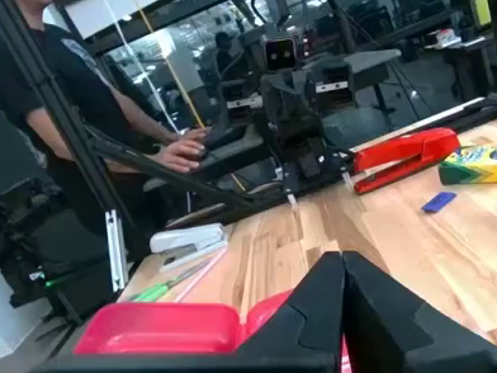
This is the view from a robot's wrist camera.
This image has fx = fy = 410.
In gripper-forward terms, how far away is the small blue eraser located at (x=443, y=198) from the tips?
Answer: 39.6 centimetres
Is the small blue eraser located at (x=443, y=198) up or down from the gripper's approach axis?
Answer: down
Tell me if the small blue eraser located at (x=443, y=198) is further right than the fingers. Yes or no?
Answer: yes
